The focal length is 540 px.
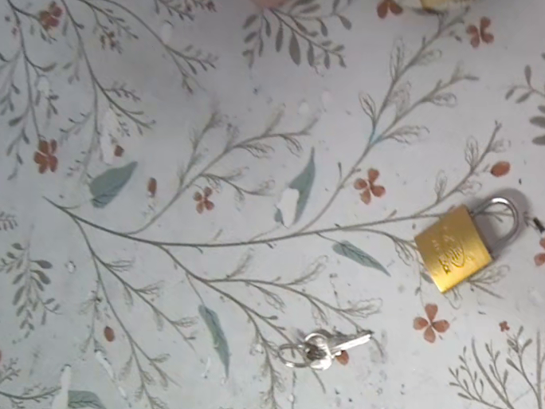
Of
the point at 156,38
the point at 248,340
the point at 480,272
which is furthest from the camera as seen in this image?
the point at 156,38

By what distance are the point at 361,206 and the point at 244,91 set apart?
0.279 feet

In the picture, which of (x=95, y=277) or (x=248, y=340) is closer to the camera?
(x=248, y=340)

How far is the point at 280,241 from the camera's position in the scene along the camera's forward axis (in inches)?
10.06

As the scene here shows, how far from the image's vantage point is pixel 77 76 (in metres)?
0.35

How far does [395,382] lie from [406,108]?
109 millimetres

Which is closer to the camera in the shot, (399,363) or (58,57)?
(399,363)

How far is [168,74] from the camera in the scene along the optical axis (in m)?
0.32

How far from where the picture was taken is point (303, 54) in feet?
0.88

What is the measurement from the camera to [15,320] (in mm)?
342

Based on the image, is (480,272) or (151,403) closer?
(480,272)

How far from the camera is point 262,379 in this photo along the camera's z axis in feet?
0.81

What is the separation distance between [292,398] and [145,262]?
10.4 cm

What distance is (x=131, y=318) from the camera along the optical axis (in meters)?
0.30

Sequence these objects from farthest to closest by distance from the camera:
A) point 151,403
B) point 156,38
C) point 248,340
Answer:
1. point 156,38
2. point 151,403
3. point 248,340

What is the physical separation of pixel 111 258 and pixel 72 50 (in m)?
0.12

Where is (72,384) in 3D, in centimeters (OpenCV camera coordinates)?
(-9.5, 8.7, 31.0)

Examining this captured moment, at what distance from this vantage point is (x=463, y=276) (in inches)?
7.57

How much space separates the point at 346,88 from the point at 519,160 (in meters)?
0.09

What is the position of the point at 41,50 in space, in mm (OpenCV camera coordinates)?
(-117, -76, 372)

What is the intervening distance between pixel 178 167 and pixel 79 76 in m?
0.09

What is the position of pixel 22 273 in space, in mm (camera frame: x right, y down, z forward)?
(-124, 38, 345)

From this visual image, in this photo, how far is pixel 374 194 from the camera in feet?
0.76
